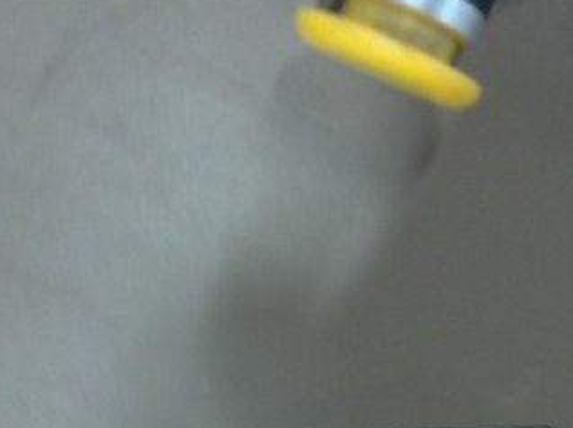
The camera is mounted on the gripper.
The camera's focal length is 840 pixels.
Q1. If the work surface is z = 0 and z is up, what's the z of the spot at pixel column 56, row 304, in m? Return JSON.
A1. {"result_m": 0.000}

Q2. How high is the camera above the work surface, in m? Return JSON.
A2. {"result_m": 0.186}

